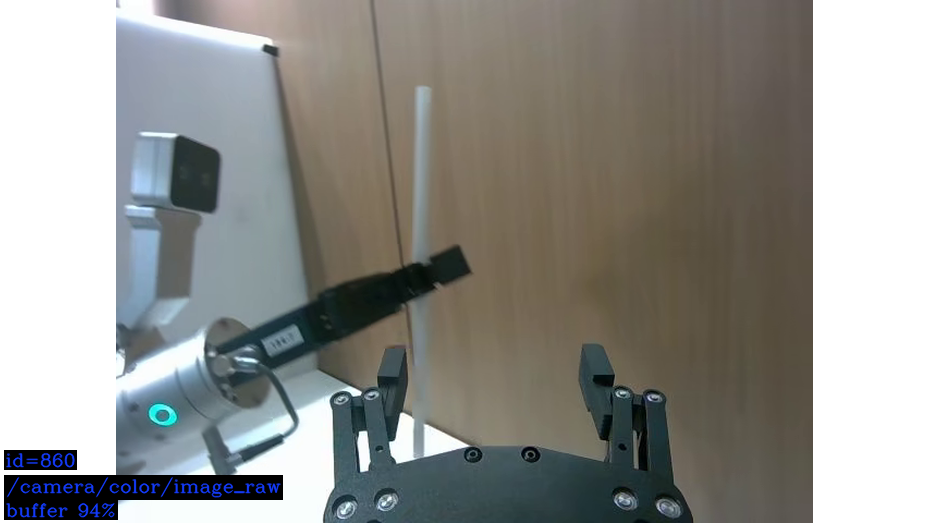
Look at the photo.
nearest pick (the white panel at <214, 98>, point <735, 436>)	Point <735, 436>
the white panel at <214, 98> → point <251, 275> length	32.7 centimeters
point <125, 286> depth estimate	67.1 centimeters
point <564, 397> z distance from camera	47.7 centimeters
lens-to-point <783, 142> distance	29.4 centimeters
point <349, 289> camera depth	20.9 centimeters
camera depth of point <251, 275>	82.6 centimeters
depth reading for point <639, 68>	35.5 centimeters
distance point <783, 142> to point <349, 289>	30.6 centimeters
